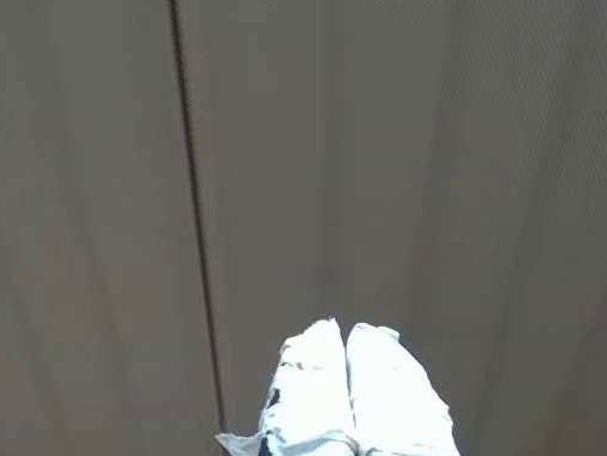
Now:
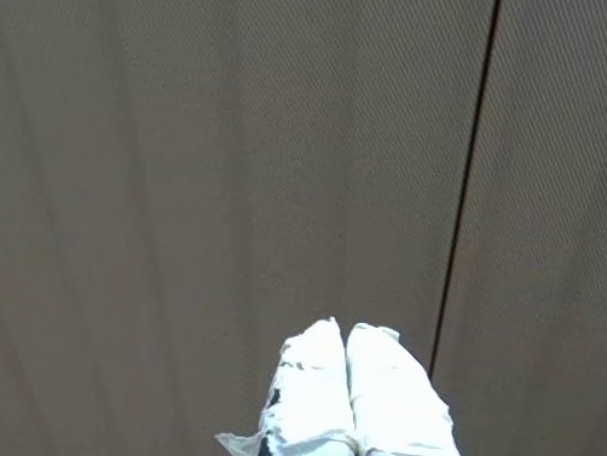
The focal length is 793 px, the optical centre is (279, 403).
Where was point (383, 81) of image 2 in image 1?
[84, 82]
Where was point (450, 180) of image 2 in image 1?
[177, 179]
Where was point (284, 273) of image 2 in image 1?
[45, 272]
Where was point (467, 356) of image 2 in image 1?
[246, 353]
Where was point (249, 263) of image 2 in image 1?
[9, 262]
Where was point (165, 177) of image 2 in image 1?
out of view
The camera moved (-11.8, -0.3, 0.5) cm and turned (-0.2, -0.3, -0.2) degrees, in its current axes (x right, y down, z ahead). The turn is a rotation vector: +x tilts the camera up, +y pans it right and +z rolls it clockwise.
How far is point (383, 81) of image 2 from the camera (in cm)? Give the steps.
Same point in image 1: (84, 82)
Lens distortion: small
With the camera's turn undone = (84, 82) rotated by (0.2, 0.3, 0.2) degrees = (89, 79)
Disparity in x = 89 − 383 = -294 px
Pixels from centre = 89 − 279 = -190 px
Depth = (focal length × move right − pixels from centre × move ahead) ÷ disparity = (793 × (-11.8) − (-190) × 0.5) ÷ (-294) = (-9357.4 − (-95)) ÷ (-294) = -9262.4 ÷ (-294) = 31.5 cm
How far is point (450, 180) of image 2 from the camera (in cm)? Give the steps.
Same point in image 1: (177, 179)
Lens distortion: small
With the camera's turn undone = (177, 179) rotated by (0.2, 0.3, 0.2) degrees = (182, 176)
Disparity in x = 182 − 450 = -268 px
Pixels from centre = 182 − 279 = -97 px
Depth = (focal length × move right − pixels from centre × move ahead) ÷ disparity = (793 × (-11.8) − (-97) × 0.5) ÷ (-268) = (-9357.4 − (-48.5)) ÷ (-268) = -9308.9 ÷ (-268) = 34.7 cm
